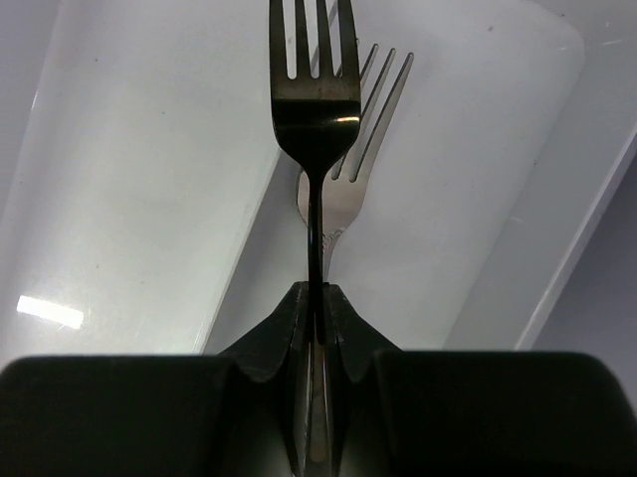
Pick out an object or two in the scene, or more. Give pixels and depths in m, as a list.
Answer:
- dark fork (314, 109): 0.110 m
- white tray (119, 148): 0.136 m

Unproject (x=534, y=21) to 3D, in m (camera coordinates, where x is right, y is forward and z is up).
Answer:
(0.081, 0.143, 0.080)

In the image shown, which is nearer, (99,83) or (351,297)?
(99,83)

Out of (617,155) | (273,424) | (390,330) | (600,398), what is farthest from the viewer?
(390,330)

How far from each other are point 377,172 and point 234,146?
54 mm

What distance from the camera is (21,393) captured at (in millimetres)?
33

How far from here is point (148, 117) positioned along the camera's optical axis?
0.135 m

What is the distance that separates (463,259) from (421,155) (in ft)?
0.157

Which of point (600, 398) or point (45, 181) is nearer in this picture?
point (600, 398)

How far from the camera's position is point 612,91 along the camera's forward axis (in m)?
0.135

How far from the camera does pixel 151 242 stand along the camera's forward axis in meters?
0.145

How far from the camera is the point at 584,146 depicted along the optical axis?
0.140 meters

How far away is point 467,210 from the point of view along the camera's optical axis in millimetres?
159

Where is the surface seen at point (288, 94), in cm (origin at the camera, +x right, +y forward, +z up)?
(-0.8, 11.0, 4.0)

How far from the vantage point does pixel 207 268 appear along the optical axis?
0.150m

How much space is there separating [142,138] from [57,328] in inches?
3.15

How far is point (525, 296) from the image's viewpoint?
144mm

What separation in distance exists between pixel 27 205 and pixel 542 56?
196mm
